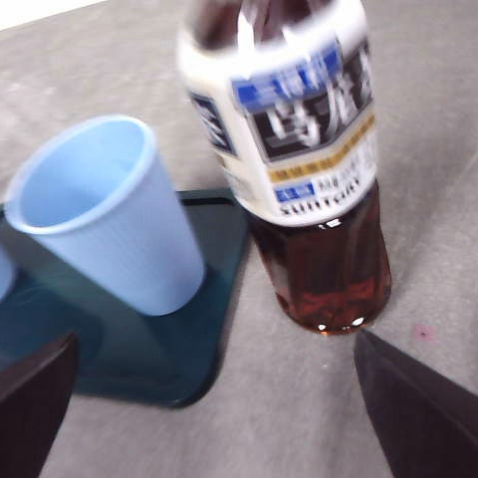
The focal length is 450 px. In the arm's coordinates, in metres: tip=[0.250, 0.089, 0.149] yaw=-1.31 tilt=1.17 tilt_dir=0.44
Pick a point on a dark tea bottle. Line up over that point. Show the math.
Dark tea bottle: pixel (308, 179)
Where the gripper would land: below the picture
Offset right in the picture ≈ 0.032 m
Offset up in the picture ≈ 0.061 m
Picture right, in the arm's axes = (cos(yaw), sin(yaw)) = (cos(-1.31), sin(-1.31)) = (0.258, -0.966)
Picture up, in the arm's axes = (-sin(yaw), cos(yaw)) = (0.966, 0.258)
Move = offset right × picture right + offset up × picture up = 0.032 × (0.258, -0.966) + 0.061 × (0.966, 0.258) = (0.067, -0.015) m
New position = tip + move = (0.250, 0.089) + (0.067, -0.015) = (0.317, 0.074) m
Distance to move = √(0.067² + (-0.015)²) = 0.069 m
Already lined up (within 0.02 m)? 0.069 ≥ 0.02, so no
